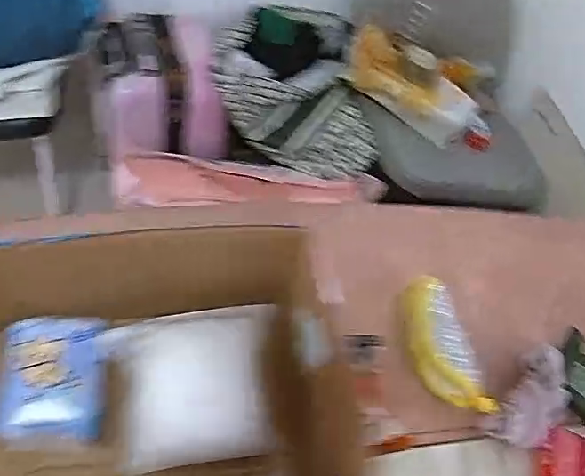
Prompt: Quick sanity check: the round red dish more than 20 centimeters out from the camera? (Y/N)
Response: Not in this picture.

Prompt: Straight-line distance, the point at (279, 263) to the point at (525, 243)? (Unit: cm)
Response: 35.4

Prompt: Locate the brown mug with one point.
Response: Not in view.

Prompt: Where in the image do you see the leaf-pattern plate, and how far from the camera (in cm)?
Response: Not in frame.

Prompt: Where in the image do you see a pink suitcase, and how far from the camera (in cm)?
Response: (173, 84), 98.2 centimeters

Prompt: Depth reading at the point at (18, 136)? (Unit: cm)
Response: 96.6

